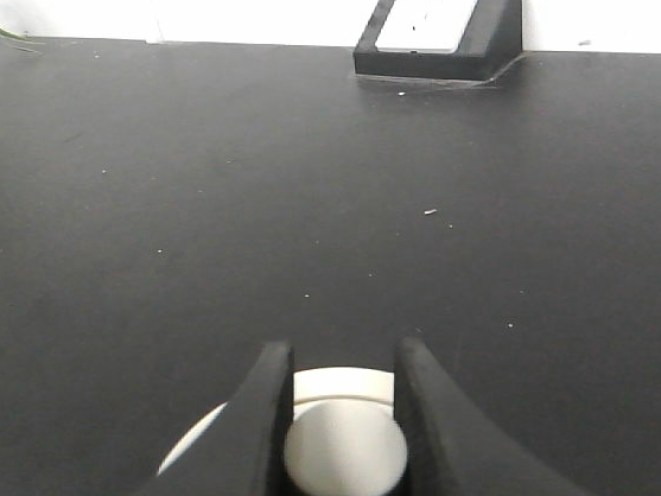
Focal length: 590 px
- the point at <262, 167> depth estimate: 46.4cm.
- the point at <415, 349>/the point at <433, 400> farther from lens: The point at <415, 349>.
- Euclidean distance the point at <559, 68> to the point at <262, 167>: 28.9cm.
- 3D dist the point at <144, 307> to the point at <283, 177>: 15.7cm.
- farther one between the point at <256, 357> and the point at <144, 307>: The point at <144, 307>.
- sensor-to-point at <559, 68> distance: 53.2cm.
